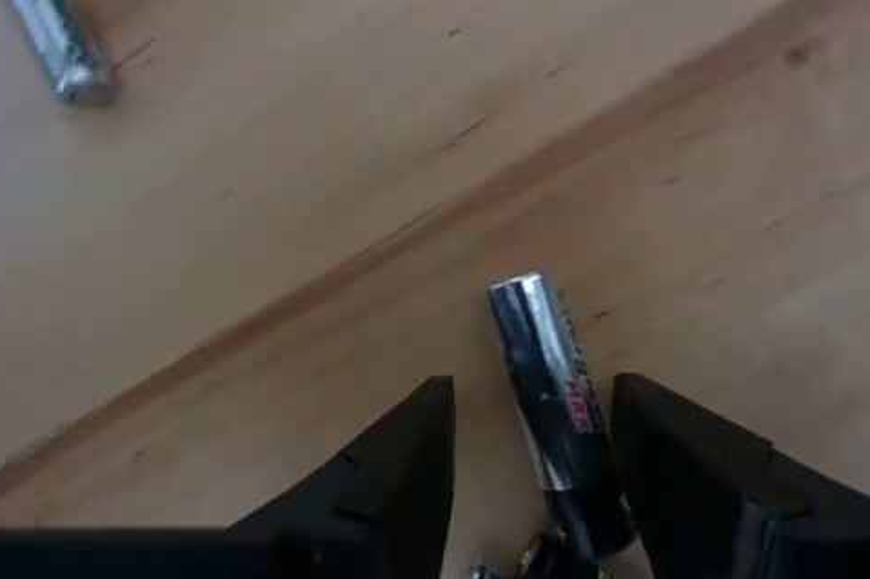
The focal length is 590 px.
(1) Suppose the image is rotated so its left edge becomes the top edge. Would the silver battery @ [77, 68] be above or below the dark battery @ [569, 440]? Return JSON.
Solution: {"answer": "above"}
(2) In top-left-origin pixel coordinates, is the y of the dark battery @ [569, 440] minus the y of the silver battery @ [77, 68] positive or negative? Return JSON.
Solution: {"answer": "positive"}
(3) A person stands opposite the camera, facing it. Is 'reach left from the silver battery @ [77, 68]' the right advice for getting the dark battery @ [569, 440]? Return JSON.
Solution: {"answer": "yes"}
(4) If this photo were flipped upside down, would the silver battery @ [77, 68] appear below the dark battery @ [569, 440]? Return JSON.
Solution: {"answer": "yes"}
